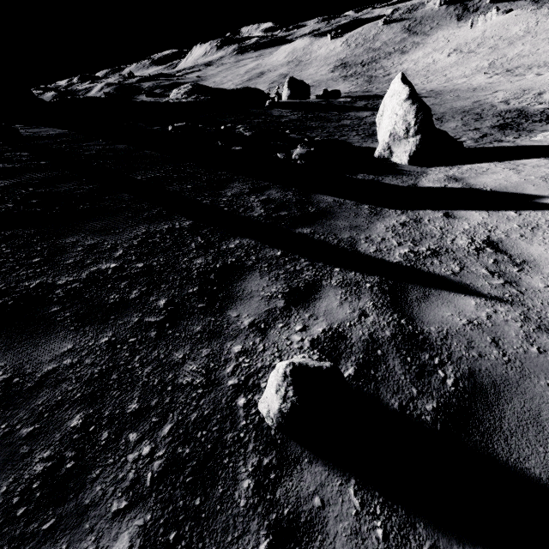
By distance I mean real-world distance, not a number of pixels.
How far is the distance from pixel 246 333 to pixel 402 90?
34.8 ft

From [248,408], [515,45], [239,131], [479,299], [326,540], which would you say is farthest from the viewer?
[515,45]

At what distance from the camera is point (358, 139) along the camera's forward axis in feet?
44.5

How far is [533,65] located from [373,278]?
52.5 m

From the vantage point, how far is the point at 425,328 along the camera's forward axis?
2840 millimetres

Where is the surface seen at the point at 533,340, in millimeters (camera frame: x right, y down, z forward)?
(2545, 646, 2701)

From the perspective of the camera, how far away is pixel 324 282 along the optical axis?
359 centimetres

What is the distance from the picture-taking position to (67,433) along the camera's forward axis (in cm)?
188

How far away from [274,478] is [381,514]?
64 cm

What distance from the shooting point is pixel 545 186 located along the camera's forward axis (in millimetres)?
5945

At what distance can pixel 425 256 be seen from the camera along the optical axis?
4.17m

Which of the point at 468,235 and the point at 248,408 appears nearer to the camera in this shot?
the point at 248,408

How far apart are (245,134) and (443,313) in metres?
10.9

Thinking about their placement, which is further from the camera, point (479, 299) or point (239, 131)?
point (239, 131)

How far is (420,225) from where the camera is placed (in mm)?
5266

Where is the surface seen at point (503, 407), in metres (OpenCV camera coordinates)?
(1.78, 1.03, 2.13)

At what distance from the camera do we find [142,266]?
3598 millimetres

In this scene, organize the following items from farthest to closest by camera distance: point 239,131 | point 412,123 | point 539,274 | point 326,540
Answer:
point 239,131 > point 412,123 > point 539,274 > point 326,540

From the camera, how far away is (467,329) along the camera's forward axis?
2816mm

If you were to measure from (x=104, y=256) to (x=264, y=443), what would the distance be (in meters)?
3.19

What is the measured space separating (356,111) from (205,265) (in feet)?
81.4

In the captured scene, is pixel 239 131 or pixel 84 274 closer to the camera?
pixel 84 274

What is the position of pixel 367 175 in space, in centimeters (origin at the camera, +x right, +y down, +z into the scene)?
(282, -301, 833)
